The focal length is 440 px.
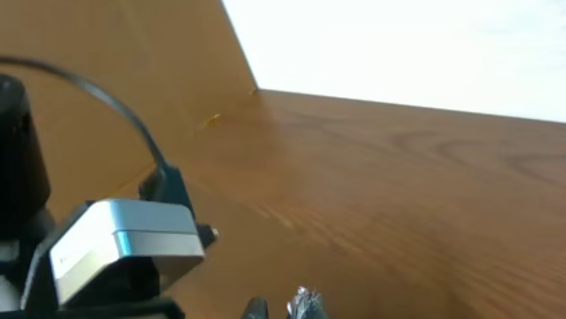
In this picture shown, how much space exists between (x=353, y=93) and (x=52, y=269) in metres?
0.82

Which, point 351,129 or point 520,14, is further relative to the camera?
point 351,129

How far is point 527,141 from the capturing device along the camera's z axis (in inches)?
24.79

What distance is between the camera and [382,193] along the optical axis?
646 mm

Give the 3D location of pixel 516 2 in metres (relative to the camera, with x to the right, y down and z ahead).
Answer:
(0.310, -0.208, 0.594)

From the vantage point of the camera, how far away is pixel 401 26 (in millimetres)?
748

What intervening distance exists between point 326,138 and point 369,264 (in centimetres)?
34.1

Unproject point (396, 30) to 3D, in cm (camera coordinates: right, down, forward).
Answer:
(19.2, -21.8, 75.9)

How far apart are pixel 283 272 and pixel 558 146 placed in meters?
0.41

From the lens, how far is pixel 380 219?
0.60m

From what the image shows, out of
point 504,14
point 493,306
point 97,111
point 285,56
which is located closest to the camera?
point 493,306

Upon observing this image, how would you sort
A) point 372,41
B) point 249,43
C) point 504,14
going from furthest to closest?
point 249,43 → point 372,41 → point 504,14

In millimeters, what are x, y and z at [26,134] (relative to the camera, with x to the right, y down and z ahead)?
(-118, -11, 200)

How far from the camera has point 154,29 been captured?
1.00 m

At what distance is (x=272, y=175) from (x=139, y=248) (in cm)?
65.8

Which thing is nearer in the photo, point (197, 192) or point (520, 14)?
point (520, 14)

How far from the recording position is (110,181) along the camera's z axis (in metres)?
0.98

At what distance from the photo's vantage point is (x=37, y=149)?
0.692ft

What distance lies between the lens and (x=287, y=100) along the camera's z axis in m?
1.05

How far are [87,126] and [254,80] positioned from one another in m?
0.44

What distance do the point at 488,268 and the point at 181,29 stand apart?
838 mm

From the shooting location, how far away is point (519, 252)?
48.3 centimetres

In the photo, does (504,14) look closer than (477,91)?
Yes
